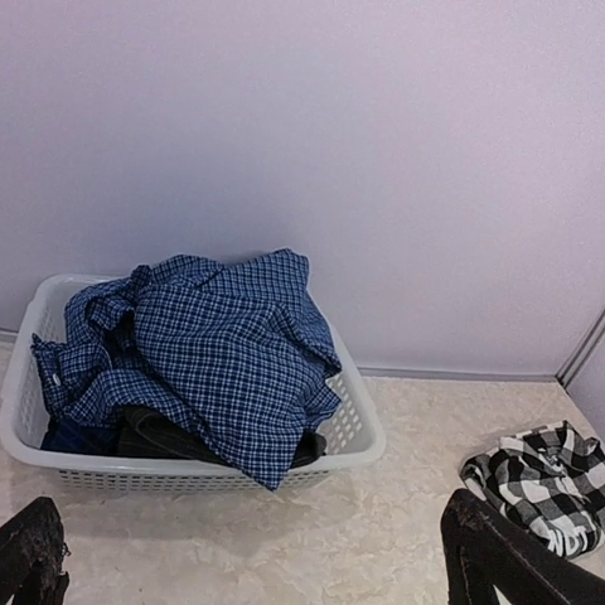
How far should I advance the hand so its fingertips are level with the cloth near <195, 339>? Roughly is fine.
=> about 23 centimetres
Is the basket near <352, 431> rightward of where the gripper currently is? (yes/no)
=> yes
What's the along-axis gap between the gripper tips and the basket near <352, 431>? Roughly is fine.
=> about 27 centimetres
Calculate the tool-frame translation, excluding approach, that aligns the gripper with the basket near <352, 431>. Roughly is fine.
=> right by 11 centimetres, down by 22 centimetres
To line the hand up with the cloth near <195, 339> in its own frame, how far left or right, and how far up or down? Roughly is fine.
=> left by 4 centimetres, down by 9 centimetres
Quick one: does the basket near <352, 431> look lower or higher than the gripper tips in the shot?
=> higher
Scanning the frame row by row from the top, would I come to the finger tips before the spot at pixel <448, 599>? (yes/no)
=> yes
